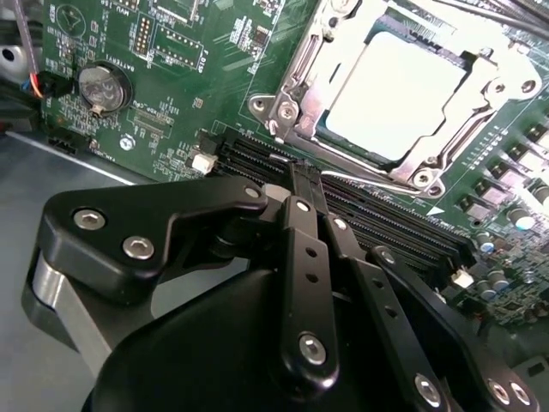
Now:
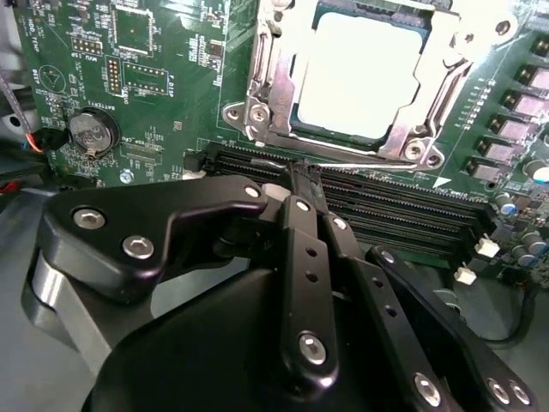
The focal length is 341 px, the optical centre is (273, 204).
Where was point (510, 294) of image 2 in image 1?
[466, 323]
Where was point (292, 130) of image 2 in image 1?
[315, 135]
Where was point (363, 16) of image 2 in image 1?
[413, 44]
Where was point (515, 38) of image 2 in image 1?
[535, 98]
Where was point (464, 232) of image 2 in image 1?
[443, 260]
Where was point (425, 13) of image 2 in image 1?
[467, 55]
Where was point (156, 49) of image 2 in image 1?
[197, 20]
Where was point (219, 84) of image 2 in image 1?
[253, 72]
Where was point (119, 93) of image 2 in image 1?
[143, 55]
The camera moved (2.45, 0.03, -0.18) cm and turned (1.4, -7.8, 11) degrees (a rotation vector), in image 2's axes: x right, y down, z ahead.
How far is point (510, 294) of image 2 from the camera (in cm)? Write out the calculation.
In image 1: (466, 323)
Lens distortion: small
Corrected for the turn = (466, 323) rotated by (-1.4, 7.8, -11) degrees = (558, 297)
Shift in x = 558 - 510 = 48 px
Pixels from centre = 558 - 273 = 285 px
Depth = (focal length × move right - pixels from centre × move ahead) / shift = (341 × 2.45 - 285 × (-0.18)) / 48 = (835.45 - (-51.3)) / 48 = 886.75 / 48 = 18.5 cm
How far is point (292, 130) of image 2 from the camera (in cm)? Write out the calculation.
In image 1: (315, 135)
Lens distortion: small
Corrected for the turn = (315, 135) rotated by (-1.4, 7.8, -11) degrees = (349, 131)
Shift in x = 349 - 292 = 57 px
Pixels from centre = 349 - 273 = 76 px
Depth = (focal length × move right - pixels from centre × move ahead) / shift = (341 × 2.45 - 76 × (-0.18)) / 57 = (835.45 - (-13.68)) / 57 = 849.13 / 57 = 14.9 cm
